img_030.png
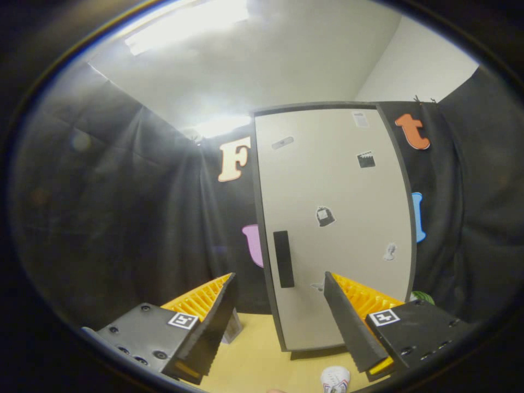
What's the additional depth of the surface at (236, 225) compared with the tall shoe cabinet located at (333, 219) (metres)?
0.740
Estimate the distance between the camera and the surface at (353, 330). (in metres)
0.059
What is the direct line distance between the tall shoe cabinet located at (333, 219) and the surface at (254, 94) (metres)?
2.013
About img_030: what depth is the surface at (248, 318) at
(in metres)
0.723
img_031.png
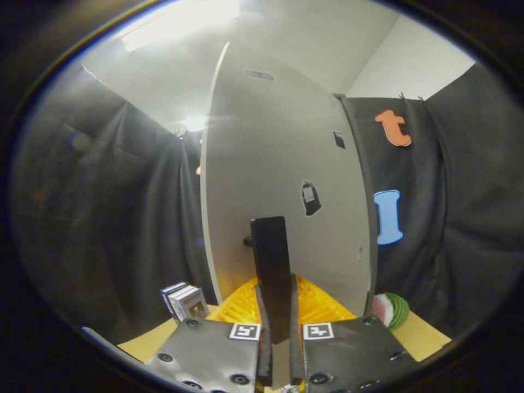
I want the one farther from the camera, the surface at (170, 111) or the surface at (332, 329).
surface at (170, 111)
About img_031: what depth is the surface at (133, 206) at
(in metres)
0.782
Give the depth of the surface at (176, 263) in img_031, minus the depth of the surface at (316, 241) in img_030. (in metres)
0.578
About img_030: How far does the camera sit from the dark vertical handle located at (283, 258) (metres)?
0.357
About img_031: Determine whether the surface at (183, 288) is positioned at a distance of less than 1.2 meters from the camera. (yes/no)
Yes.
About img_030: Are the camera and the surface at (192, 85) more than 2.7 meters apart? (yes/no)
No.
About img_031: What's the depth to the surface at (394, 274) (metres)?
0.662
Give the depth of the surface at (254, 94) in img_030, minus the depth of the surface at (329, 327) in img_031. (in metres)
1.702
